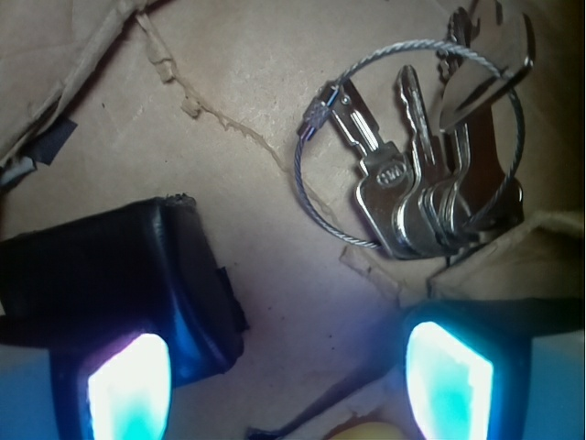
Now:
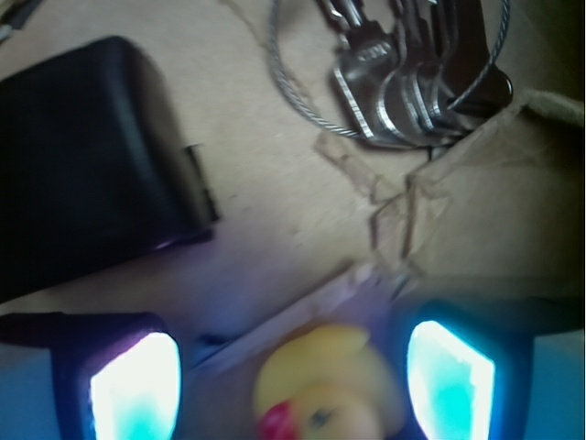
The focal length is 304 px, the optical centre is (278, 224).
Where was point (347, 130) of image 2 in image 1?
[369, 243]
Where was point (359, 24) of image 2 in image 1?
[375, 149]
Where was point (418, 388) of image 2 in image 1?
on the gripper
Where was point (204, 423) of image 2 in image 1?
out of view
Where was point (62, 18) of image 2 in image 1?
[96, 155]
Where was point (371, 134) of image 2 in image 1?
[392, 249]
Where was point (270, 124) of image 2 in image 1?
[298, 242]
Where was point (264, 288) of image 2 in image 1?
[301, 387]
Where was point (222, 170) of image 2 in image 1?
[258, 287]
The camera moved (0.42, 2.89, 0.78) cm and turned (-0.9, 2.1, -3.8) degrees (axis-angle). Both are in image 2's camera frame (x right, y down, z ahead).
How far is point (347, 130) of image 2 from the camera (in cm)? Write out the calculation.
Same point in image 1: (369, 243)
Lens distortion: small
Without the rotation = (369, 243) rotated by (0.9, -2.1, 3.8) degrees = (356, 244)
Parallax in y = 244 - 130 = 114 px
Pixels from centre = 244 - 224 = 20 px
Depth = (focal length * move down - pixels from centre * move ahead) / parallax = (304 * 2.89 - 20 * 0.78) / 114 = (878.56 - 15.6) / 114 = 862.96 / 114 = 7.6 cm
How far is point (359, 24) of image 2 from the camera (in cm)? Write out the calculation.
Same point in image 1: (375, 149)
Lens distortion: too large to triangulate
Estimated depth ~ 7.2 cm
